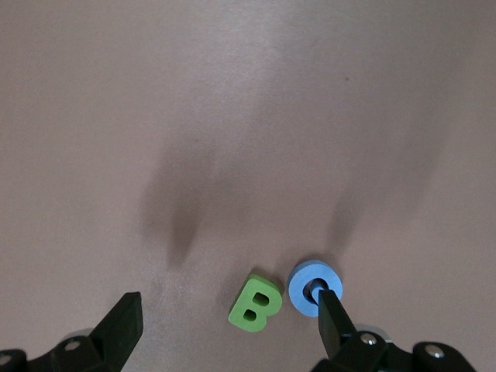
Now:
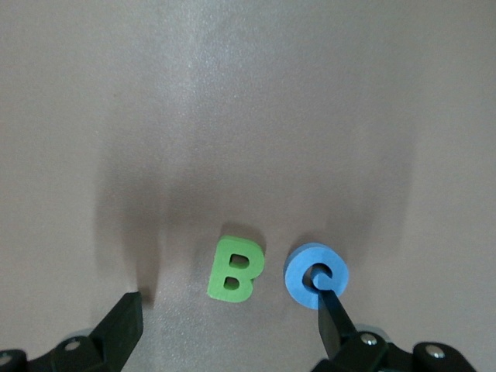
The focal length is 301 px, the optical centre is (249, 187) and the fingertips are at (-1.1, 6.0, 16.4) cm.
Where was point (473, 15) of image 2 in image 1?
out of view
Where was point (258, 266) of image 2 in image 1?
[275, 306]
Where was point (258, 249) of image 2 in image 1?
[278, 292]
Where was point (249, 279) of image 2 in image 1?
[266, 315]
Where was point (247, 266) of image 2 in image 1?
[266, 304]
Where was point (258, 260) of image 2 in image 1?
[276, 302]
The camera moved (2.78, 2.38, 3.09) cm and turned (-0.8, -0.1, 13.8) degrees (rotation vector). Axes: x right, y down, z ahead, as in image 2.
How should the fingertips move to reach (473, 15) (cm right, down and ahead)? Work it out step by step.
Match in image 1: out of view, so can't triangulate
Estimated depth ≈ 14.4 cm
Right of the camera = (x − centre x) × depth ÷ focal length = (473 − 249) × 14.4 ÷ 301 = 10.7 cm
Down from the camera = (y − centre y) × depth ÷ focal length = (15 − 187) × 14.4 ÷ 301 = -8.2 cm
From the fingertips = (right, down, depth) − fingertips = (10.7, -8.2, 14.4) − (-1.1, 6.0, 16.4) = (11.8, -14.2, -2.0) cm
Would the fingertips close on that exact spot? no
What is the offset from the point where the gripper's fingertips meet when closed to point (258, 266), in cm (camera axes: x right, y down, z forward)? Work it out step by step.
Match in image 1: (275, 306)
Lens distortion: small
Without the rotation = (275, 306) rotated by (0.8, 0.1, -13.8) degrees = (302, 292)
Shift in x = 302 − 258 = 44 px
Pixels from centre = 302 − 249 = 53 px
Depth = (focal length × move right − pixels from centre × move ahead) ÷ shift = (301 × 2.78 − 53 × 3.09) ÷ 44 = (836.78 − 163.77) ÷ 44 = 673.01 ÷ 44 = 15.3 cm
Right of the camera = (x − centre x) × depth ÷ focal length = (258 − 249) × 15.3 ÷ 301 = 0.5 cm
Down from the camera = (y − centre y) × depth ÷ focal length = (266 − 187) × 15.3 ÷ 301 = 4.0 cm
From the fingertips = (right, down, depth) − fingertips = (0.5, 4.0, 15.3) − (-1.1, 6.0, 16.4) = (1.6, -2.0, -1.1) cm
Would the fingertips close on that exact spot? no
